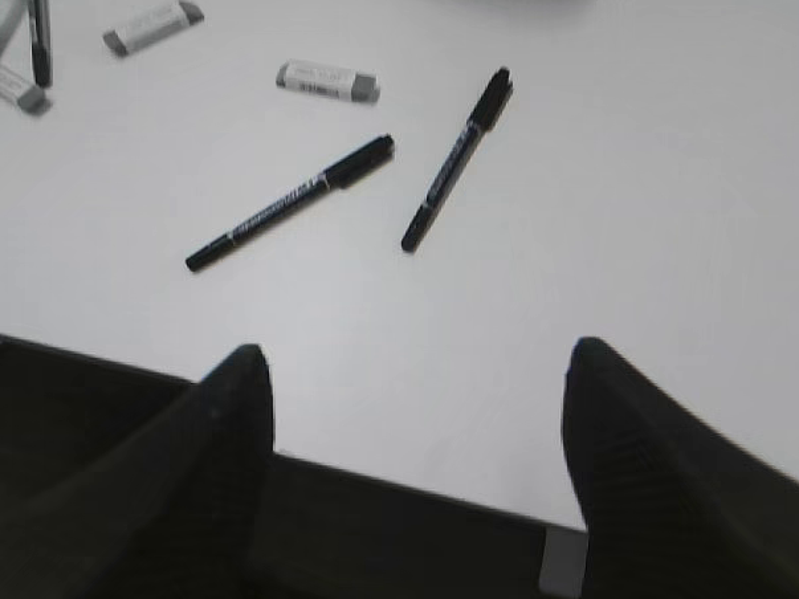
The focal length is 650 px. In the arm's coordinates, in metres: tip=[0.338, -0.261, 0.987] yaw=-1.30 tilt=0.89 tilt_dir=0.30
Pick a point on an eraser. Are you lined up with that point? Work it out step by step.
Eraser: at (175, 16)
Going straight down, the gripper lands at: (431, 511)
Gap right in the image ≈ -0.162 m
Gap up in the image ≈ 0.306 m
Image right, in the arm's axes = (cos(yaw), sin(yaw)) = (cos(-1.30), sin(-1.30)) = (0.267, -0.964)
Image up, in the arm's axes = (-sin(yaw), cos(yaw)) = (0.964, 0.267)
Move = gap right × image right + gap up × image up = -0.162 × (0.267, -0.964) + 0.306 × (0.964, 0.267) = (0.252, 0.238) m
New position = tip + move = (0.338, -0.261) + (0.252, 0.238) = (0.590, -0.023) m
Length of the move = √(0.252² + 0.238²) = 0.347 m
Lined up (within 0.02 m)? 0.347 ≥ 0.02, so no
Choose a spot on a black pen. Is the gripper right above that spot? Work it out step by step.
Black pen: at (361, 162)
Going straight down, the gripper lands at: (431, 511)
Gap right in the image ≈ -0.037 m
Gap up in the image ≈ 0.191 m
Image right, in the arm's axes = (cos(yaw), sin(yaw)) = (cos(-1.30), sin(-1.30)) = (0.267, -0.964)
Image up, in the arm's axes = (-sin(yaw), cos(yaw)) = (0.964, 0.267)
Move = gap right × image right + gap up × image up = -0.037 × (0.267, -0.964) + 0.191 × (0.964, 0.267) = (0.174, 0.087) m
New position = tip + move = (0.338, -0.261) + (0.174, 0.087) = (0.512, -0.174) m
Length of the move = √(0.174² + 0.087²) = 0.195 m
Lined up (within 0.02 m)? 0.195 ≥ 0.02, so no
